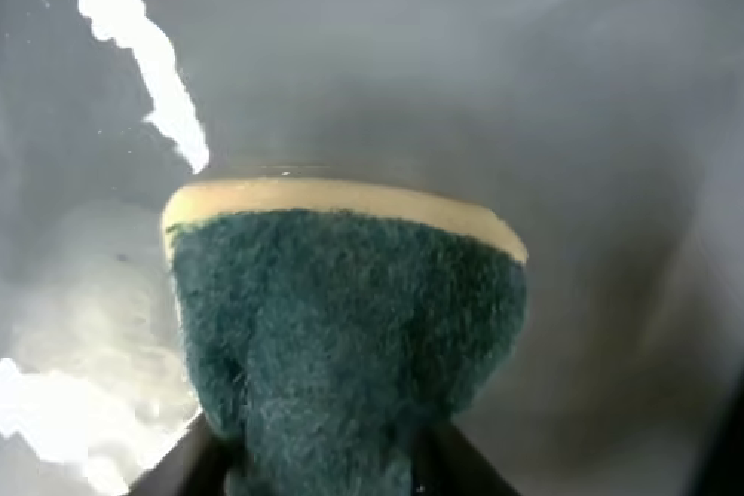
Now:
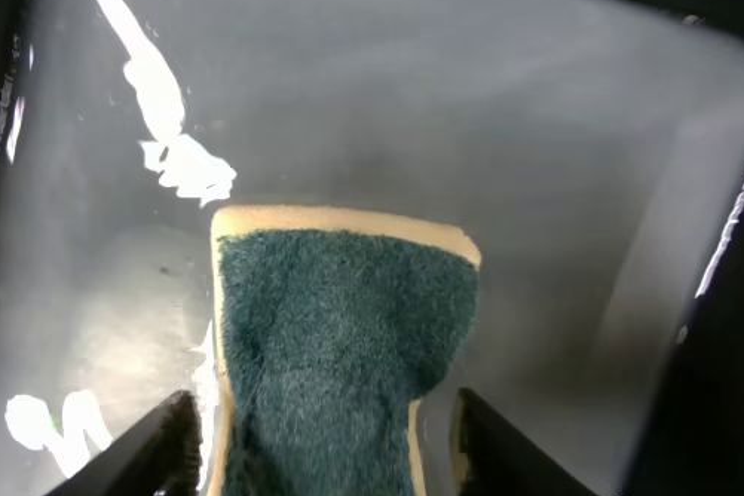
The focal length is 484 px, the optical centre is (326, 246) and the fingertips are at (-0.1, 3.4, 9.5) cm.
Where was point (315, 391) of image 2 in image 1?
[305, 427]
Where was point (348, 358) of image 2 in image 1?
[349, 385]
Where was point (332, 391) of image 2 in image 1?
[327, 428]
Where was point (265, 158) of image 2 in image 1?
[247, 105]
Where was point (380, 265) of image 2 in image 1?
[395, 260]
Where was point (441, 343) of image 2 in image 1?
[472, 367]
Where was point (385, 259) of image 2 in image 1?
[401, 252]
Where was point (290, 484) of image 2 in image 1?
out of view
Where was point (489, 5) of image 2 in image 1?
out of view
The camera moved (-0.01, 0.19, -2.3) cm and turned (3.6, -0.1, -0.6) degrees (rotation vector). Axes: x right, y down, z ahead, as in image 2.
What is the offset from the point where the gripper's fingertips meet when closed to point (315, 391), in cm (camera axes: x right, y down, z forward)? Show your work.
Same point in image 1: (305, 427)
Lens distortion: small
Corrected for the turn = (305, 427) rotated by (-3.6, 0.1, 0.6) degrees = (303, 462)
Parallax in y = 462 − 391 = 71 px
Pixels from centre = 462 − 246 = 216 px
Depth = (focal length × move down − pixels from centre × move ahead) ÷ parallax = (484 × 0.19 − 216 × (-2.3)) ÷ 71 = (91.96 − (-496.8)) ÷ 71 = 588.76 ÷ 71 = 8.3 cm
Right of the camera = (x − centre x) × depth ÷ focal length = (315 − 326) × 8.3 ÷ 484 = -0.2 cm
Down from the camera = (y − centre y) × depth ÷ focal length = (391 − 246) × 8.3 ÷ 484 = 2.5 cm
From the fingertips = (right, down, depth) − fingertips = (-0.2, 2.5, 8.3) − (-0.1, 3.4, 9.5) = (-0.1, -0.9, -1.2) cm
Would closing now pinch that exact spot? maybe
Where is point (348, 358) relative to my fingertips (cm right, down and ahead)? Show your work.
Same point in image 1: (349, 385)
Lens distortion: small
Corrected for the turn = (349, 385) rotated by (-3.6, 0.1, 0.6) degrees = (349, 419)
Parallax in y = 419 − 358 = 61 px
Pixels from centre = 419 − 246 = 173 px
Depth = (focal length × move down − pixels from centre × move ahead) ÷ parallax = (484 × 0.19 − 173 × (-2.3)) ÷ 61 = (91.96 − (-397.9)) ÷ 61 = 489.86 ÷ 61 = 8.0 cm
Right of the camera = (x − centre x) × depth ÷ focal length = (348 − 326) × 8.0 ÷ 484 = 0.4 cm
Down from the camera = (y − centre y) × depth ÷ focal length = (358 − 246) × 8.0 ÷ 484 = 1.9 cm
From the fingertips = (right, down, depth) − fingertips = (0.4, 1.9, 8.0) − (-0.1, 3.4, 9.5) = (0.5, -1.5, -1.5) cm
Would closing now pinch that exact spot? no
